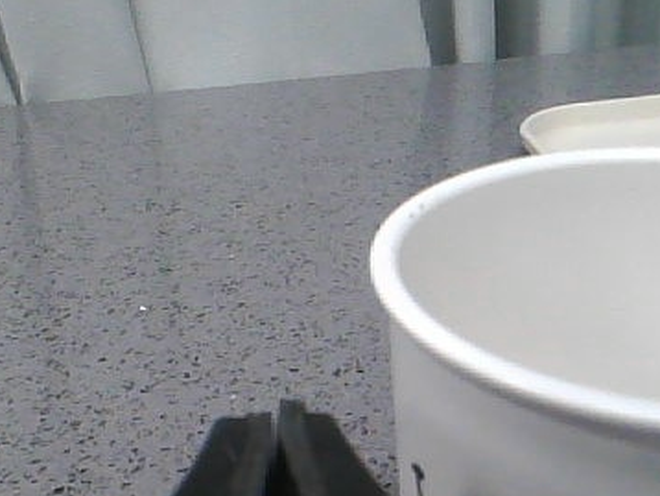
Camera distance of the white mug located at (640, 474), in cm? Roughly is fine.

11 centimeters.

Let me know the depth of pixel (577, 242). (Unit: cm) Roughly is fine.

19 centimeters.

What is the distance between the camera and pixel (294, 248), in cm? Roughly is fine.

36 centimeters.

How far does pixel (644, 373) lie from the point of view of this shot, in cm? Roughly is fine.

19 centimeters.

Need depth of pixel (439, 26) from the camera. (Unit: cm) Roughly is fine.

60 centimeters.

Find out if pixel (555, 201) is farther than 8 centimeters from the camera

Yes.

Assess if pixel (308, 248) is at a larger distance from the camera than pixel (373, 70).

No.

